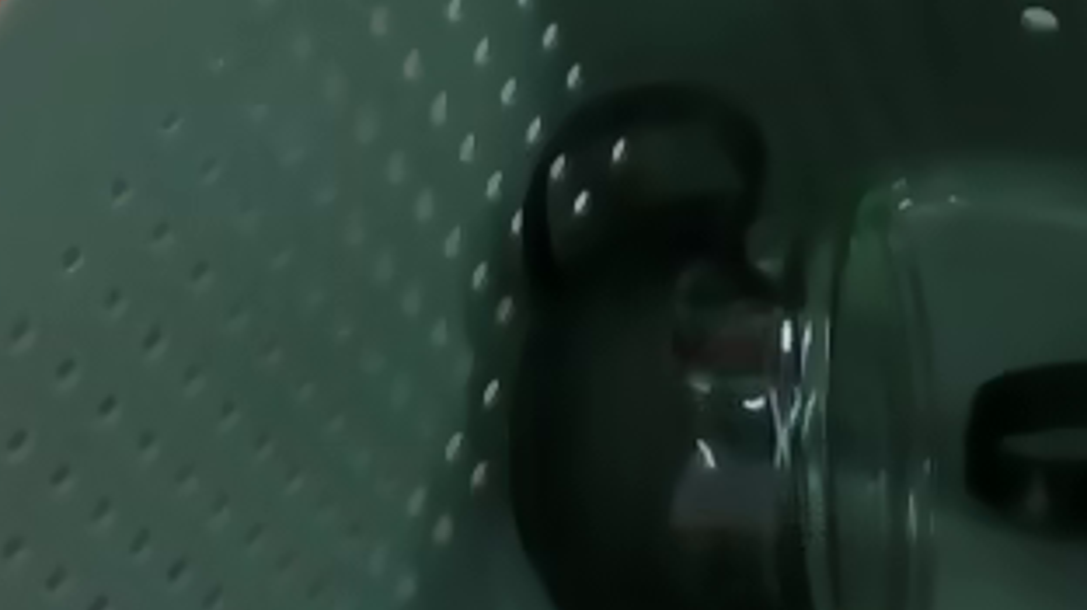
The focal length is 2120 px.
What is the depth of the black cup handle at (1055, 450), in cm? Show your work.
Physical size ≈ 2.4 cm
Endpoints: (1055, 367), (1055, 524)
Apparent size = 524 - 367 = 157 px
Depth = focal length * physical size / apparent size = 2120 * 2.4 / 157 = 32.4 cm
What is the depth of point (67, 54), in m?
0.233
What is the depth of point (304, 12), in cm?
26.1
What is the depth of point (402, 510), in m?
0.317
